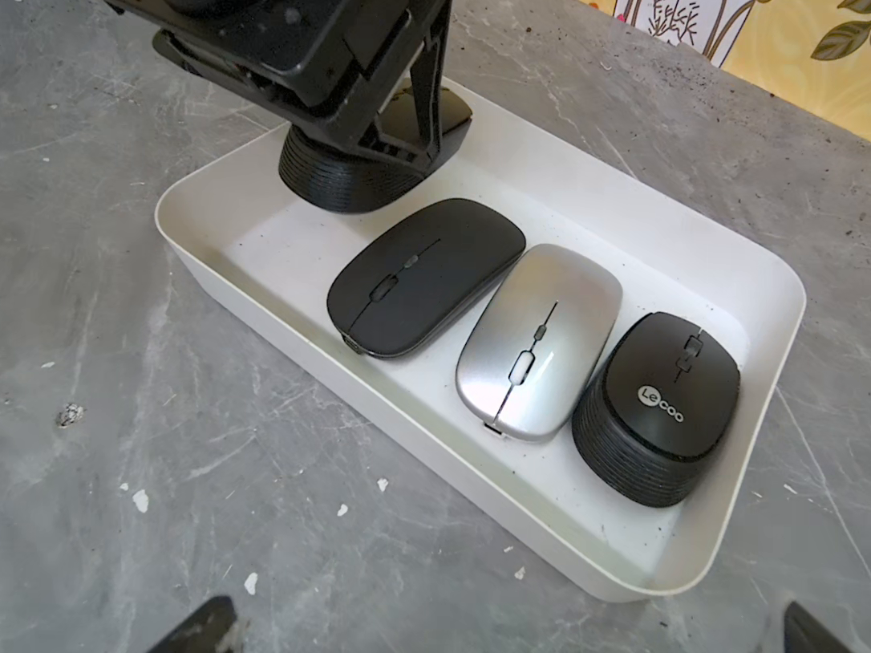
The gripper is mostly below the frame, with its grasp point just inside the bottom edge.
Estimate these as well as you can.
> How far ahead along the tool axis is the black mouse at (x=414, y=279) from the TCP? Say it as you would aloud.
One hundred eighty-six millimetres
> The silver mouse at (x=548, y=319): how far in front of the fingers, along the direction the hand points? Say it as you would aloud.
One hundred sixty-eight millimetres
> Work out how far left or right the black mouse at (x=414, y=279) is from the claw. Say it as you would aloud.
Thirty-six millimetres left
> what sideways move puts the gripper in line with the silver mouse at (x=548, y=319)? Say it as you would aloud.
Twenty-nine millimetres right
